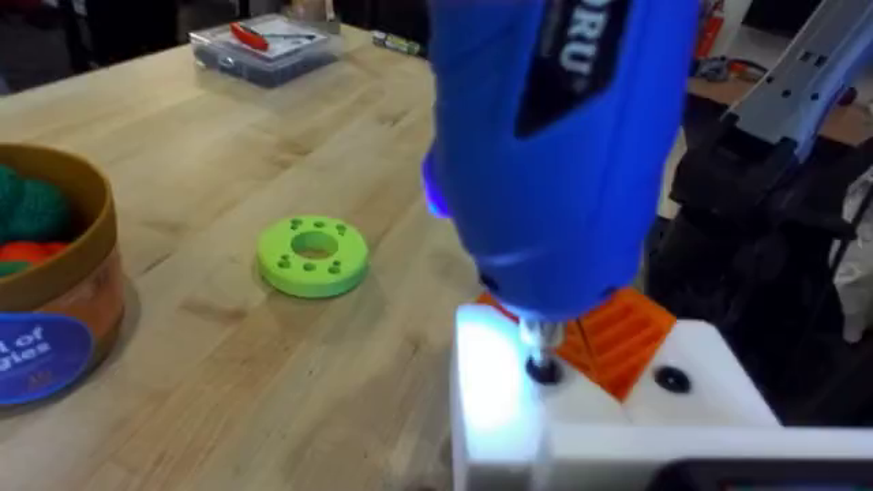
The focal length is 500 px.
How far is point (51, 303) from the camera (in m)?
0.245
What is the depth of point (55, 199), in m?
0.297
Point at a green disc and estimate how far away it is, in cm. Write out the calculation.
Pixel: (314, 253)
Endpoints: (258, 257), (367, 257)
Apparent span = 367 - 258 = 109 px
Real span: about 8.4 cm
Depth = focal length * real span / apparent span = 500 * 8.4 / 109 = 38.5 cm
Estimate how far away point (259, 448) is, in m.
0.284
